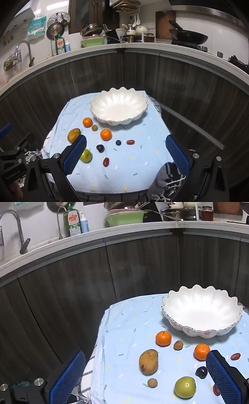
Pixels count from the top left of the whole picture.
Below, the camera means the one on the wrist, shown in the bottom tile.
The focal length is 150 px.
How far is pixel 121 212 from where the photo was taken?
2.700 ft

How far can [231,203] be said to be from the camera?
0.69 meters

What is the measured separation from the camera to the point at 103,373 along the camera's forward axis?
350mm

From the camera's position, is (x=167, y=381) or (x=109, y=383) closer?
(x=167, y=381)

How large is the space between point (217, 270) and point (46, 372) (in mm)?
1042

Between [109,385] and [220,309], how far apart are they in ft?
1.51

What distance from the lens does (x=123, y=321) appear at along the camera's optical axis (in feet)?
1.76

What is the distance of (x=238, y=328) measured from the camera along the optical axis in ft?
1.23

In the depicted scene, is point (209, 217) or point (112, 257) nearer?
point (112, 257)

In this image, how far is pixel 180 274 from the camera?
2.845 feet

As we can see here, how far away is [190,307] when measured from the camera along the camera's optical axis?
20.84 inches

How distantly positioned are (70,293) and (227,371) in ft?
2.03

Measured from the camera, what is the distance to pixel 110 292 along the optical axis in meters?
0.69

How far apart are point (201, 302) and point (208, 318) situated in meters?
0.10

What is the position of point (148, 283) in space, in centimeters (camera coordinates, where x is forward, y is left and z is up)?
(78.0, -12.9, 10.8)

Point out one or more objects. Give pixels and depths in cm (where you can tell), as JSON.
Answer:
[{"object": "sink tap", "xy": [18, 224]}, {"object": "dark plum", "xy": [201, 372], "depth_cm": 27.5}, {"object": "brown mango", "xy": [148, 362], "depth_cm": 32.3}, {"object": "green apple", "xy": [185, 387], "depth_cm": 23.6}, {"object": "white scalloped bowl", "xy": [202, 311], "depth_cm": 49.3}]

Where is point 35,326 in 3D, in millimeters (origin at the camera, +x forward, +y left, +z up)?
(565, 402, -99)

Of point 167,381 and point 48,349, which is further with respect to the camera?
point 48,349
